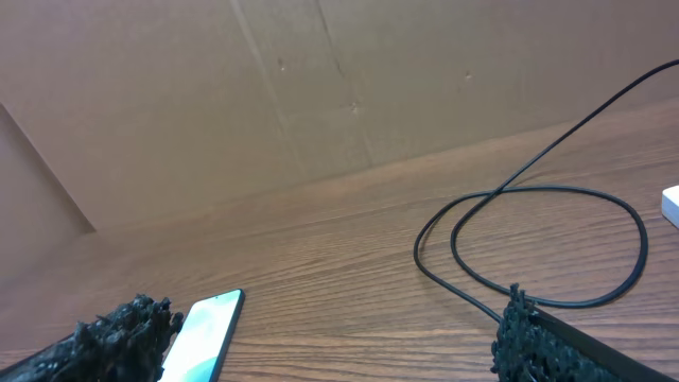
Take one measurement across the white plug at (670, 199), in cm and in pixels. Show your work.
Physical span ≈ 2.9 cm
Endpoints: (670, 188), (670, 221)
Span in pixels = 221 - 188 = 33 px
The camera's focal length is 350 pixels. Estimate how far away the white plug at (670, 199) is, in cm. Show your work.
Depth = focal length × physical span / span in pixels = 350 × 2.9 / 33 = 30.8 cm
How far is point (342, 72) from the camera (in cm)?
58.7
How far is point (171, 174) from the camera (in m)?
0.79
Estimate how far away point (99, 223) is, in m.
0.94
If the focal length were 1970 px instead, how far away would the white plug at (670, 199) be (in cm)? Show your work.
Depth = focal length × physical span / span in pixels = 1970 × 2.9 / 33 = 173.1 cm
